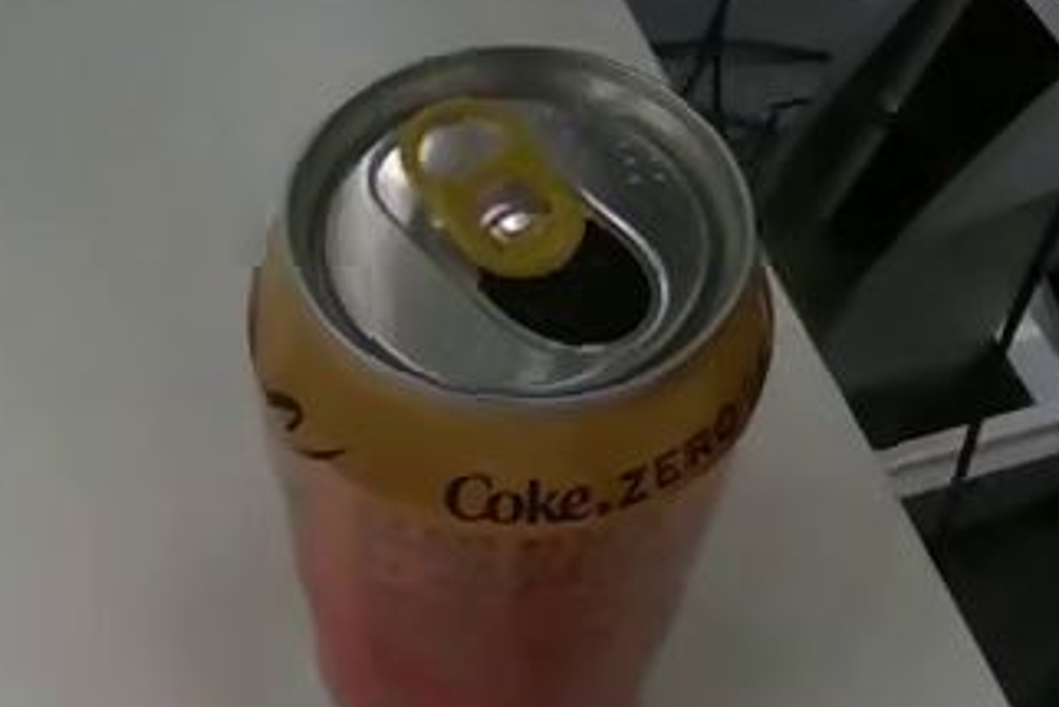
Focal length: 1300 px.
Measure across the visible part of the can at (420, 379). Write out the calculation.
Physical size ≈ 6.2 cm
Edge pixels: (251, 311), (714, 498)
Size in the image = √((714 − 251)² + (498 − 311)²) = 499 px
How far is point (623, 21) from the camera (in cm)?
35.3
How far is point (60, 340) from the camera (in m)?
0.30
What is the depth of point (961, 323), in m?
0.64
